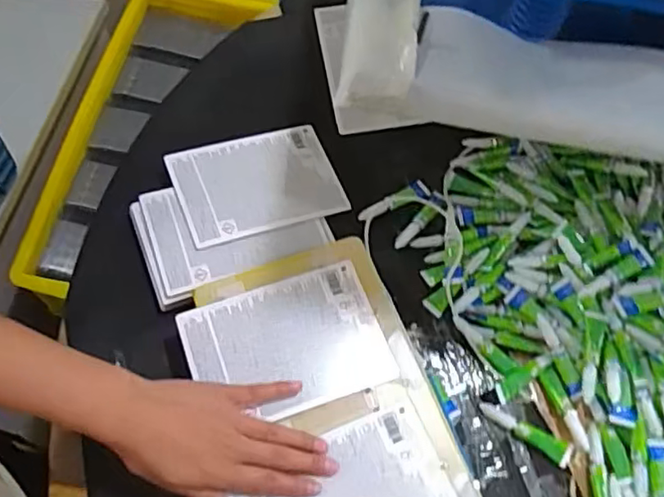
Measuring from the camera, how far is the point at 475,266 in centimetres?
60.3

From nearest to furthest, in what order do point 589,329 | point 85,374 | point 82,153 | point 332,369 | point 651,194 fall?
1. point 85,374
2. point 332,369
3. point 589,329
4. point 651,194
5. point 82,153

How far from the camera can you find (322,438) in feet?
1.638

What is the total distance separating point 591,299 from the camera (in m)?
0.584

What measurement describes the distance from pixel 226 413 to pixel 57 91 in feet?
2.432

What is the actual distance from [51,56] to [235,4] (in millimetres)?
322

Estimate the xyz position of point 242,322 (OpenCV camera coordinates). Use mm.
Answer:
(-80, 65, 536)

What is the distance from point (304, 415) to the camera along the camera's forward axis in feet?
1.677

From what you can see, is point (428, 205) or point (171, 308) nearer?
point (171, 308)

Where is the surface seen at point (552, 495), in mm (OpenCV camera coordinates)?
(187, 211, 543)

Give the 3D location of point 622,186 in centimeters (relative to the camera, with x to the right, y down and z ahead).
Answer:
(30.0, -6.5, 64.9)

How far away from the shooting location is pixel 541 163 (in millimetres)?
666

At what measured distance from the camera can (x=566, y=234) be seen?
23.66 inches

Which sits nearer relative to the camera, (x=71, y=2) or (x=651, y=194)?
(x=651, y=194)

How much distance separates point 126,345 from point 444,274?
1.032ft

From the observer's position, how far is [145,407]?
0.443 metres

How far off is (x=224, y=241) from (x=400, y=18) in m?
0.261

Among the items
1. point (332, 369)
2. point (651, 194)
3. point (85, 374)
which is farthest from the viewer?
point (651, 194)

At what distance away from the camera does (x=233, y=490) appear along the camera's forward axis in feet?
1.535

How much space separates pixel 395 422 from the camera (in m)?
0.517

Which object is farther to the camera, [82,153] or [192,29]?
[192,29]

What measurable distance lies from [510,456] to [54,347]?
395 millimetres

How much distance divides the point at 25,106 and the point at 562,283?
87.8 centimetres
